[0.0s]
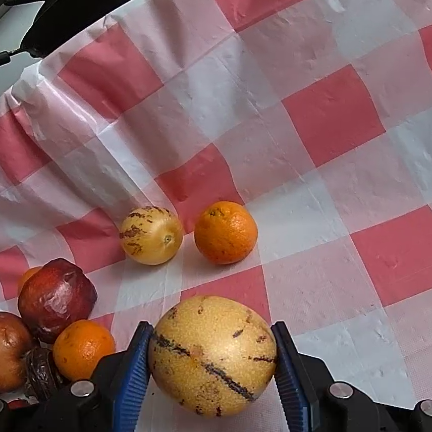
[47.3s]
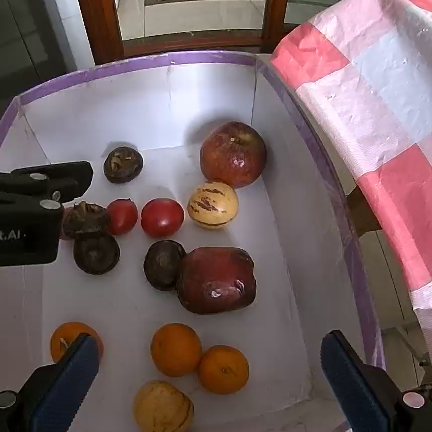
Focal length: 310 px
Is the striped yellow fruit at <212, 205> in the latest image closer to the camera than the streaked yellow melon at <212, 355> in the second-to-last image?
no

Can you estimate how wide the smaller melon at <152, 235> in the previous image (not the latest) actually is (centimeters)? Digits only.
4.6

